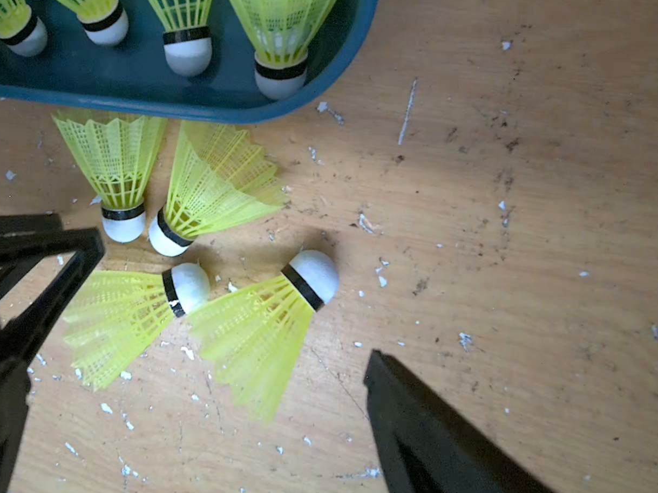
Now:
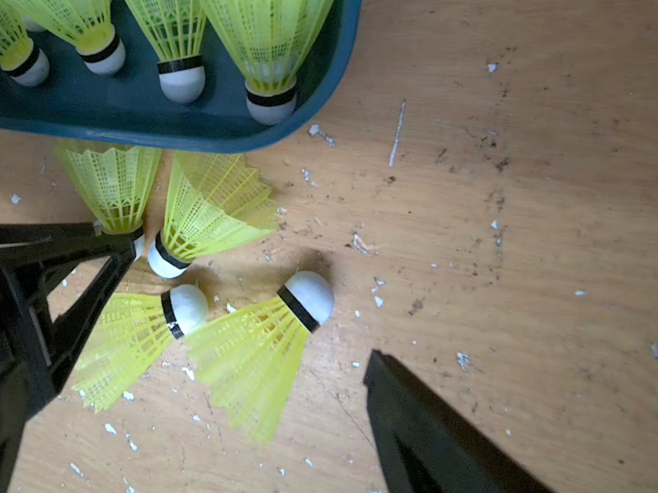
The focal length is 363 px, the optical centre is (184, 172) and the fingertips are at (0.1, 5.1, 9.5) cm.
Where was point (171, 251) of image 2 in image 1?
[174, 228]
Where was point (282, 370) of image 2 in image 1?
[284, 349]
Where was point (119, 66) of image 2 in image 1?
[121, 36]
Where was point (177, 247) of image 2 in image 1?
[180, 223]
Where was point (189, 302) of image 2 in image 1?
[191, 280]
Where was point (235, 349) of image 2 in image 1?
[237, 328]
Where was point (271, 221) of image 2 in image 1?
[277, 199]
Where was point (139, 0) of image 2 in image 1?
out of view
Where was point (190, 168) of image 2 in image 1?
[196, 143]
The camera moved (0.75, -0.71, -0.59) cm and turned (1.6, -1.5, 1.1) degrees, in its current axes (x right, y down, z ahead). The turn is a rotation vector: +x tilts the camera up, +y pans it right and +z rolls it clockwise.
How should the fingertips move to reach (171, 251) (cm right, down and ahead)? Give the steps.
In image 1: (174, 228)
Lens distortion: small
Without the rotation = (174, 228) rotated by (-1.6, 1.5, -1.1) degrees = (185, 238)
Shift in x = 185 - 171 = 14 px
Pixels from centre = 185 - 184 = 1 px
Depth = (focal length * move right - pixels from centre * move ahead) / shift = (363 * 0.75 - 1 * (-0.59)) / 14 = (272.25 - (-0.59)) / 14 = 272.84 / 14 = 19.5 cm
Right of the camera ≈ -0.7 cm
Down from the camera ≈ 4.0 cm
Offset = (right, down, depth) - fingertips = (-0.7, 4.0, 19.5) - (0.1, 5.1, 9.5) = (-0.8, -1.1, 10.0) cm
If I closed now, would that point be between the fingertips? no
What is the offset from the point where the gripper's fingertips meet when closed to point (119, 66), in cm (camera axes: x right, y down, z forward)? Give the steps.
In image 1: (121, 36)
Lens distortion: small, but non-square pixels can throw off triangulation
Depth ≈ 22.1 cm
Right of the camera ≈ -4.0 cm
Down from the camera ≈ -6.1 cm
Offset = (right, down, depth) - fingertips = (-4.0, -6.1, 22.1) - (0.1, 5.1, 9.5) = (-4.1, -11.2, 12.6) cm
If I closed now, would that point be between the fingertips? no
